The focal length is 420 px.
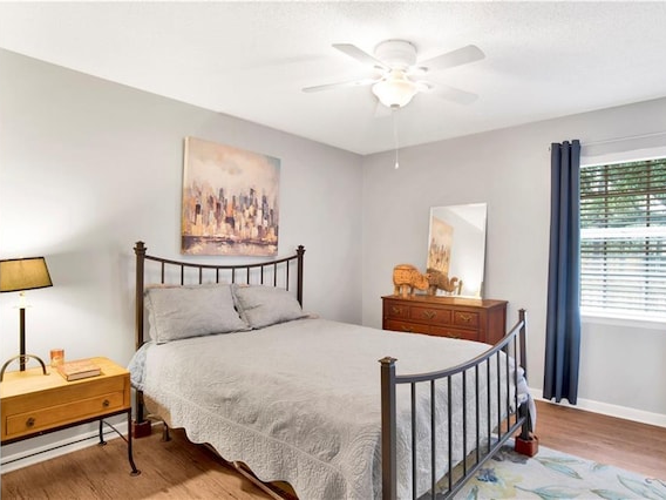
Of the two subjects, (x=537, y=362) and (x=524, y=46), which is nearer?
(x=524, y=46)

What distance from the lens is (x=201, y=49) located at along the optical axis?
2596mm

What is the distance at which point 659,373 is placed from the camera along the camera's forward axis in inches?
129

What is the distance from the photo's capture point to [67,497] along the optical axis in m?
2.36

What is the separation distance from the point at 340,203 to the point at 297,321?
5.91 ft

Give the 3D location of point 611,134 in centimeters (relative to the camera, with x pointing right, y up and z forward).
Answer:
(236, 98, 352)

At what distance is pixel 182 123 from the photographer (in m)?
3.53

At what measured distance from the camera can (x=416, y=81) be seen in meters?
2.97

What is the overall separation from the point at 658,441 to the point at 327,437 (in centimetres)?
275

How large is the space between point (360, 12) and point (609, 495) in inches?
115

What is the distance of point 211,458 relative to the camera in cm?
278

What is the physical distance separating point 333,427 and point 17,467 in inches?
89.1

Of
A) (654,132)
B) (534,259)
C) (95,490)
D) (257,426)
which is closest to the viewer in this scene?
(257,426)

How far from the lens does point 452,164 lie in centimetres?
452

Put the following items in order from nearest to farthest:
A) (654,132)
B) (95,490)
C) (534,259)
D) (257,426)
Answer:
1. (257,426)
2. (95,490)
3. (654,132)
4. (534,259)

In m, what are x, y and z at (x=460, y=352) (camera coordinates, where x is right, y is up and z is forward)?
(0.80, -0.64, 2.62)

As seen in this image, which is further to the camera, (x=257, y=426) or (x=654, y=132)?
(x=654, y=132)

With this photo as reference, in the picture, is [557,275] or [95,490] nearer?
[95,490]

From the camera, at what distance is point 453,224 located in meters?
4.47

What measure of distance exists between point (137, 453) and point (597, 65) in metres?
3.96

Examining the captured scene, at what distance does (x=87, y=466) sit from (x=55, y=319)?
0.96m

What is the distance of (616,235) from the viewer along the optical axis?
3508 millimetres

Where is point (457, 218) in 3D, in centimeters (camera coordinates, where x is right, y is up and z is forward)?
(133, 33, 444)
